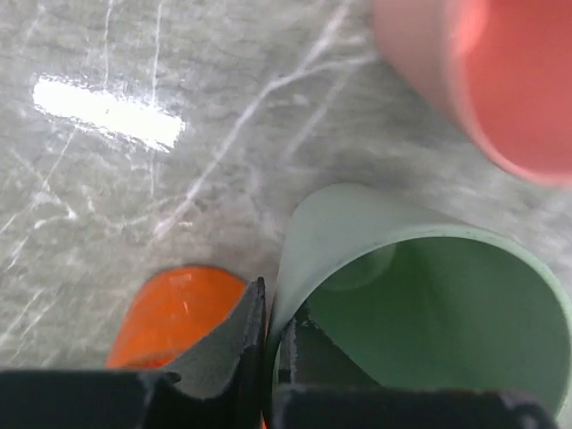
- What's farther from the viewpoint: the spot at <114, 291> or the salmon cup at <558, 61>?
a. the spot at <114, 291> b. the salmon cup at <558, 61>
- a. the spot at <114, 291>
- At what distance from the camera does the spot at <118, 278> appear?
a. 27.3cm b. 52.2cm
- a. 27.3cm
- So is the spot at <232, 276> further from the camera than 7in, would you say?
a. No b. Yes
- b. Yes
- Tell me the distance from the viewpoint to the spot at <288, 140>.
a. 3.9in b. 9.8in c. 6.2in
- b. 9.8in
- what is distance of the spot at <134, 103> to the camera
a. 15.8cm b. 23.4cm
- b. 23.4cm
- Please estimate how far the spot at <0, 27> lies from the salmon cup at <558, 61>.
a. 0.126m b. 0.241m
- b. 0.241m
